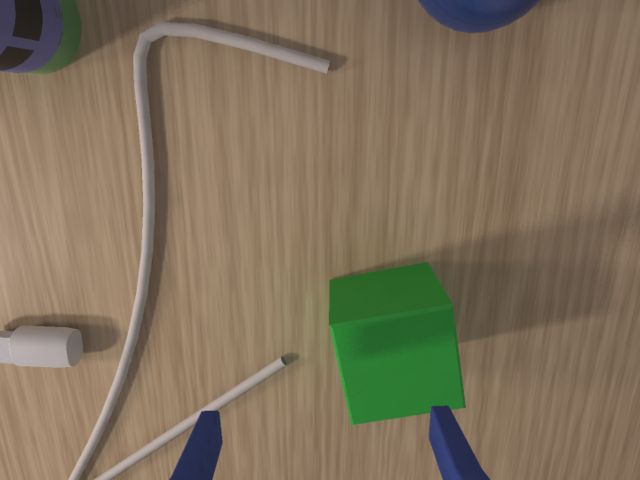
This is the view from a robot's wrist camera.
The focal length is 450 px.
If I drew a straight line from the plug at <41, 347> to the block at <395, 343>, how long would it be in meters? 0.186 m
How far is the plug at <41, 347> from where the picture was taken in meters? 0.237 m
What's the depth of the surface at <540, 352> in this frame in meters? 0.250 m
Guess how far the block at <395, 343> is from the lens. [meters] 0.191 m
